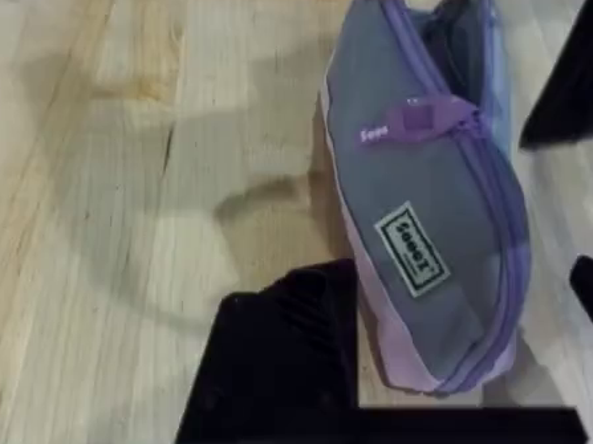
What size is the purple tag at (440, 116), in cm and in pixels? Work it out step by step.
True size ≈ 4.3 cm
Opposite edges: (379, 125), (476, 111)
Apparent size = √((476 - 379)² + (125 - 111)²) = 98 px
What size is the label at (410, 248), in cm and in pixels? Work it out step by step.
True size ≈ 4.0 cm
Opposite edges: (390, 213), (433, 288)
Apparent size = √((433 - 390)² + (288 - 213)²) = 86 px
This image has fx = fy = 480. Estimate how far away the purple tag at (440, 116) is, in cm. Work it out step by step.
Distance from the camera = focal length × true size / apparent size = 480 × 4.3 / 98 = 21.1 cm
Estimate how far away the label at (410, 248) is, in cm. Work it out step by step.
Distance from the camera = focal length × true size / apparent size = 480 × 4.0 / 86 = 22.3 cm
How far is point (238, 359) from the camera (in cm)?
13.0
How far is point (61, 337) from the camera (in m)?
0.22
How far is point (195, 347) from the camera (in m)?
0.23
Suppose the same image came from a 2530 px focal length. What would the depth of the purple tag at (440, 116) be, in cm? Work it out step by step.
Distance from the camera = focal length × true size / apparent size = 2530 × 4.3 / 98 = 111.0 cm
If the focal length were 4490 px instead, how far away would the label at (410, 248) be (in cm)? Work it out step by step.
Distance from the camera = focal length × true size / apparent size = 4490 × 4.0 / 86 = 208.8 cm
